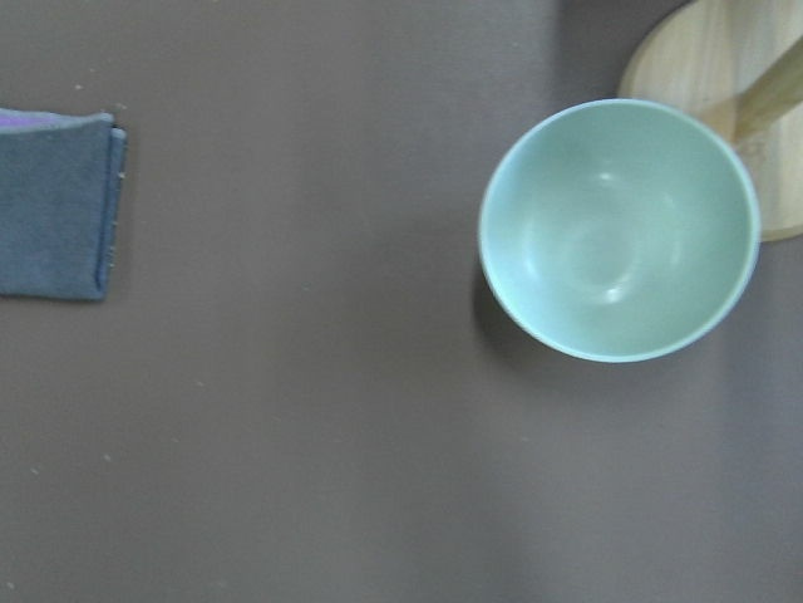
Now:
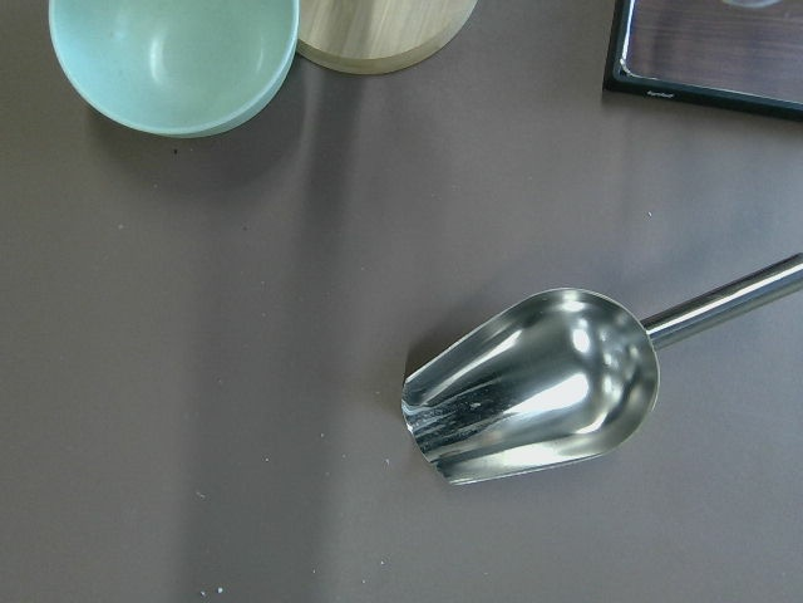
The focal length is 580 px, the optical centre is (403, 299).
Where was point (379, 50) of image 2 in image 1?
[793, 219]
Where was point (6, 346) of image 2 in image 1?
[425, 576]
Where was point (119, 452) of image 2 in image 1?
out of view
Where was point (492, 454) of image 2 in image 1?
out of view
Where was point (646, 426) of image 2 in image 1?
out of view
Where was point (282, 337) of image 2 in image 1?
[727, 541]
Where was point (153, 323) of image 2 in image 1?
[579, 538]
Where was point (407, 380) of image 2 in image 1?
out of view
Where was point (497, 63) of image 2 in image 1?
out of view
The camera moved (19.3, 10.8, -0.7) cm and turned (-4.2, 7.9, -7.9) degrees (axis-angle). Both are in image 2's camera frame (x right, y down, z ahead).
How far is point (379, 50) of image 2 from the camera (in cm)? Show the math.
In image 1: (793, 219)
Lens distortion: small
With the camera's turn undone = (793, 219) rotated by (4.2, -7.9, 7.9) degrees = (698, 229)
Shift in x = 698 - 379 = 319 px
Pixels from centre = 698 - 403 = 295 px
Depth = (focal length * move right - pixels from centre * move ahead) / shift = (580 * 19.3 - 295 * (-0.7)) / 319 = (11194 - (-206.5)) / 319 = 11400.5 / 319 = 35.7 cm
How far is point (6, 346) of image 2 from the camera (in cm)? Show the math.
In image 1: (425, 576)
Lens distortion: small
With the camera's turn undone = (425, 576) rotated by (4.2, -7.9, 7.9) degrees = (311, 523)
Shift in x = 311 - 6 = 305 px
Pixels from centre = 311 - 403 = -92 px
Depth = (focal length * move right - pixels from centre * move ahead) / shift = (580 * 19.3 - (-92) * (-0.7)) / 305 = (11194 - 64.4) / 305 = 11129.6 / 305 = 36.5 cm
